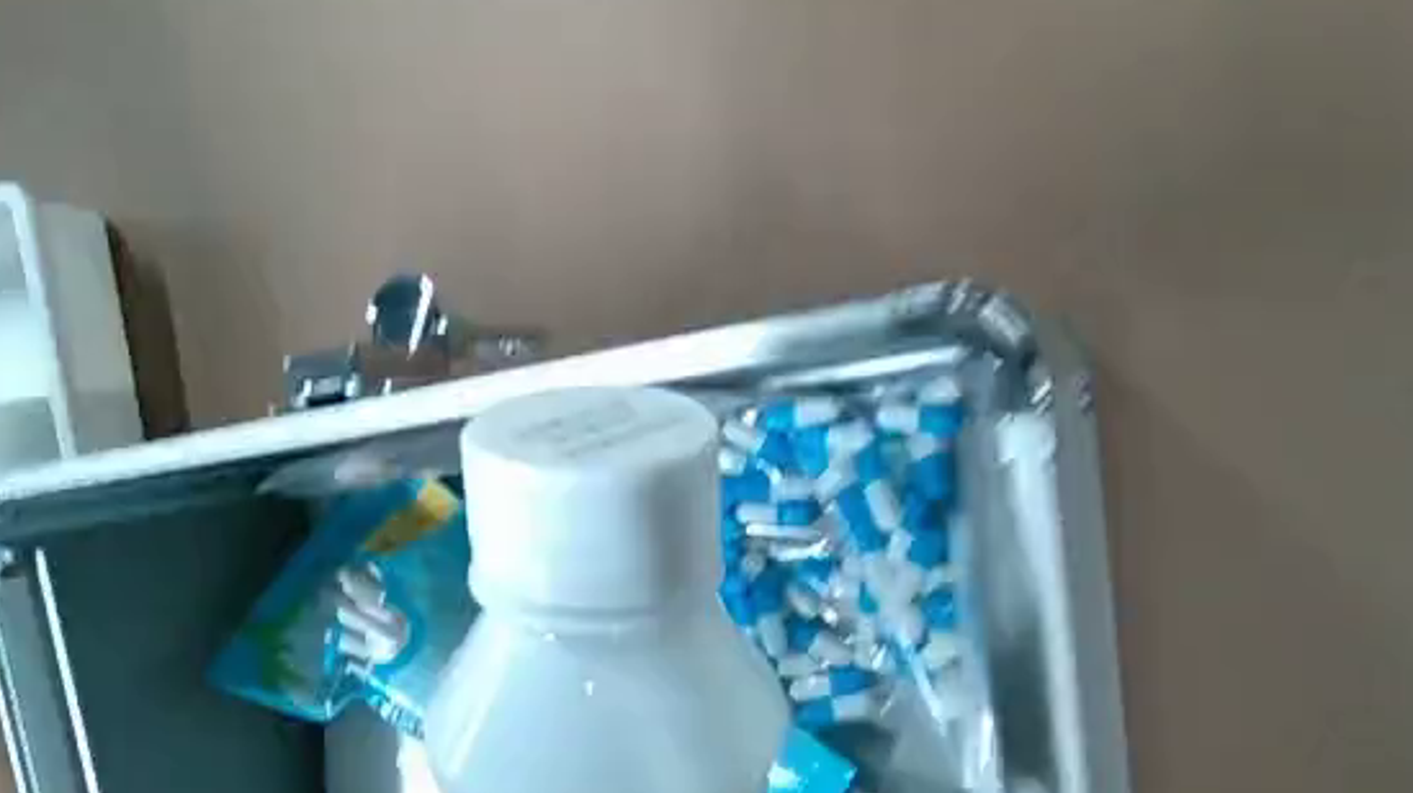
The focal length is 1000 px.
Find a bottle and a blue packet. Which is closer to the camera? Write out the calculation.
Bottle: pixel (608, 719), depth ≈ 10.4 cm
Blue packet: pixel (361, 619), depth ≈ 28.1 cm
Compare the depths: 10.4 < 28.1
Answer: bottle
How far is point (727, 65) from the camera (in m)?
0.27
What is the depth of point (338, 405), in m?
0.19
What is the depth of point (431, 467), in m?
0.28
